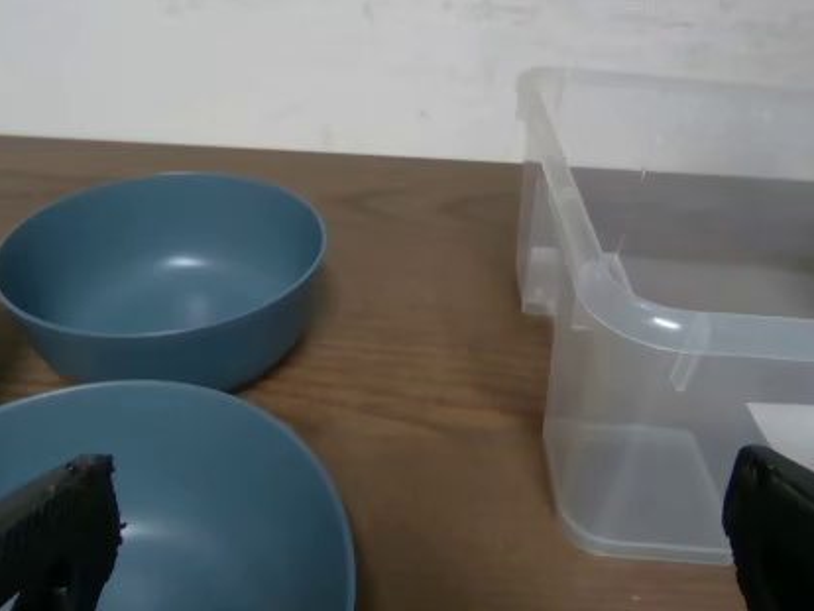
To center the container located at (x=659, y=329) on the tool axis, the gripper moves 7.5 centimetres right and 3.0 centimetres down.
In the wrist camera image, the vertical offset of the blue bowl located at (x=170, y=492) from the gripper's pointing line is 13.0 centimetres down.
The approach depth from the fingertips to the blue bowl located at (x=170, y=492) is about 12.2 centimetres.
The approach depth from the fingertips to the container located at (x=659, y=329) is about 9.0 centimetres.
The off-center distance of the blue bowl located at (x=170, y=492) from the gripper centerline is 9.8 centimetres left.
